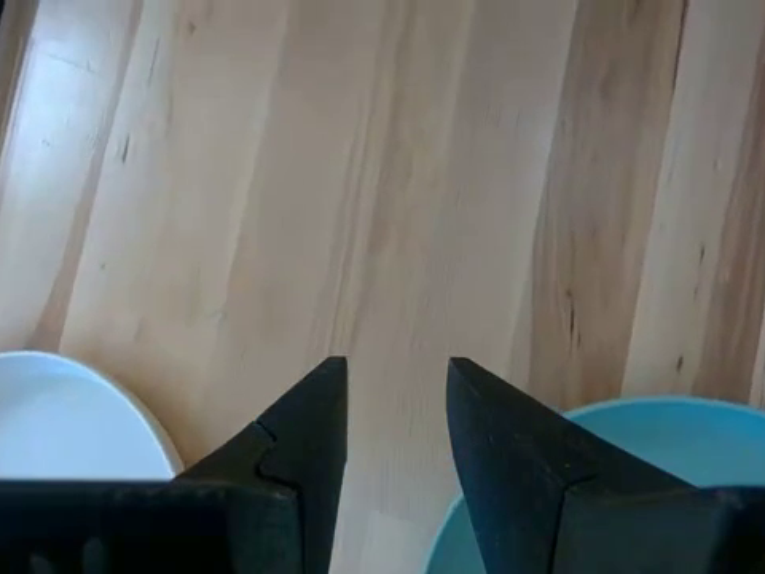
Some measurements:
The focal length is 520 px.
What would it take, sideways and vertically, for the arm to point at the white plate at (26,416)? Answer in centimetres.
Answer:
Left by 18.3 cm, down by 9.7 cm
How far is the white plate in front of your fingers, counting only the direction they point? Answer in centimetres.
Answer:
About 13.1 cm
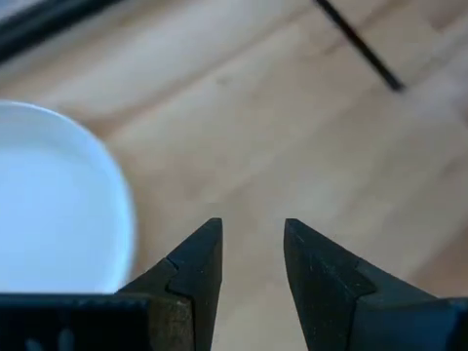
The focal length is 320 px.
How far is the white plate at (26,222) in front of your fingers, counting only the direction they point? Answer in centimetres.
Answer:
About 9.9 cm
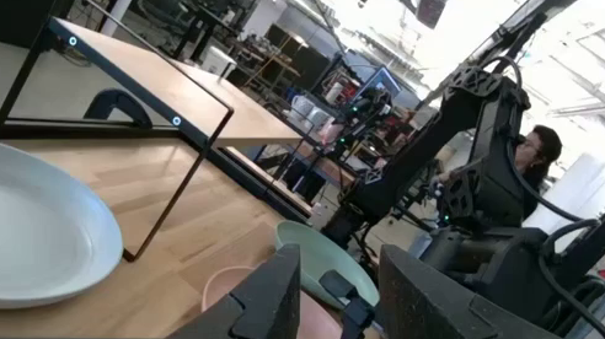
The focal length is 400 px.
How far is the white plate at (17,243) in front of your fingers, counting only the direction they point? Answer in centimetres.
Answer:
About 19.2 cm
